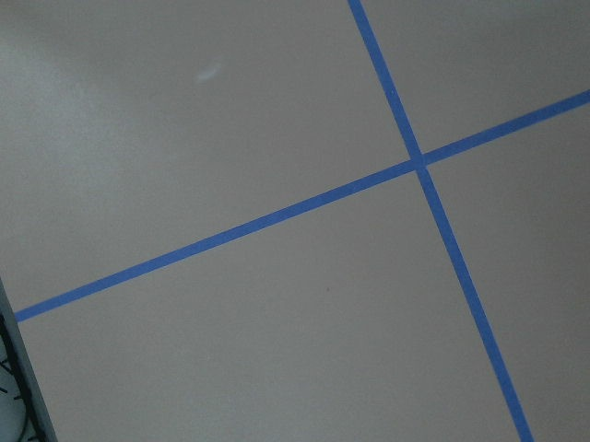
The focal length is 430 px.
* **point x=5, y=198 camera depth:** 41 centimeters
* **distance from camera to point x=510, y=297:** 36 centimeters
* **depth to point x=164, y=423:** 39 centimeters
* **viewer distance to point x=525, y=186:** 36 centimeters
